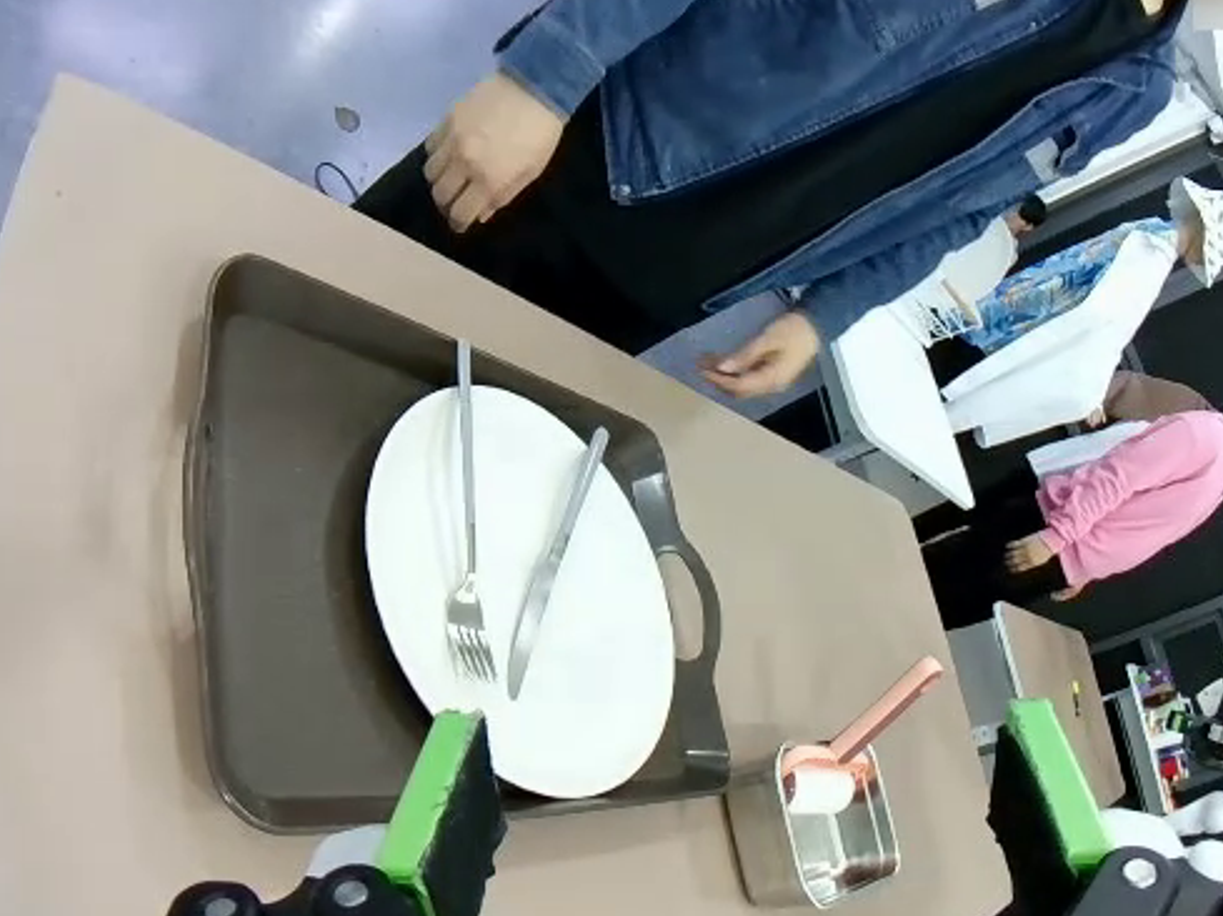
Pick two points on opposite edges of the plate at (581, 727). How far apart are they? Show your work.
Actual size ≈ 25.0 cm
Opposite edges: (423, 400), (614, 783)
Size in pixels = √((614 − 423)² + (783 − 400)²) = 428 px
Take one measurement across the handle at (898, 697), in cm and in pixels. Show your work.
Actual size ≈ 10.7 cm
Opposite edges: (835, 755), (938, 661)
Size in pixels = √((938 − 835)² + (755 − 661)²) = 139 px
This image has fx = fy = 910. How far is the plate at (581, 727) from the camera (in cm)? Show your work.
Distance from the camera = focal length × actual size ÷ size in pixels = 910 × 25.0 ÷ 428 = 53.2 cm
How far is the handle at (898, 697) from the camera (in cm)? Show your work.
Distance from the camera = focal length × actual size ÷ size in pixels = 910 × 10.7 ÷ 139 = 70.1 cm
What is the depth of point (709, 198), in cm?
76.1
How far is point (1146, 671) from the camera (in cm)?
411.7
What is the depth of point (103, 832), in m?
0.27
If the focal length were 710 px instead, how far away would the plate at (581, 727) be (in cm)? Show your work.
Distance from the camera = focal length × actual size ÷ size in pixels = 710 × 25.0 ÷ 428 = 41.5 cm
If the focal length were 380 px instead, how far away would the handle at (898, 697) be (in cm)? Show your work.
Distance from the camera = focal length × actual size ÷ size in pixels = 380 × 10.7 ÷ 139 = 29.3 cm
